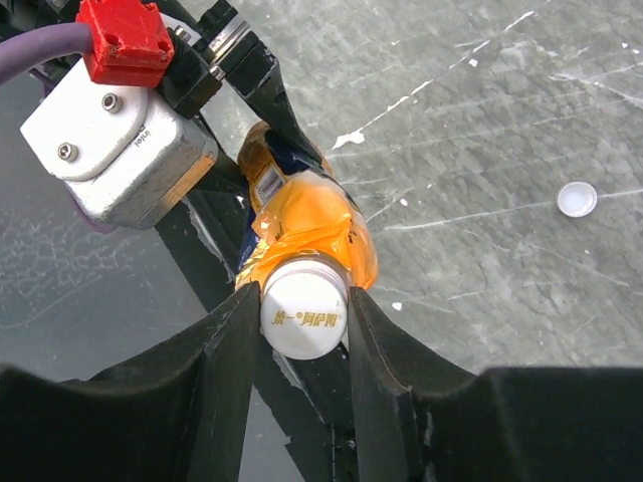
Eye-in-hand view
Question: What is the direct line distance between point 420,452 and point 87,200, in cm?
Answer: 12.1

Question: Estimate the distance that separates point 74,70 and point 633,287. Report lengths in cm.
Answer: 45.3

Question: What's the 3D distance point 438,323 to point 127,170, in cm?
Answer: 37.5

Question: Need depth of point 438,323 from the camera. Report lengths in cm.
Answer: 44.2

Question: From this vantage point, how far off is point 74,70, in cm?
Answer: 12.8

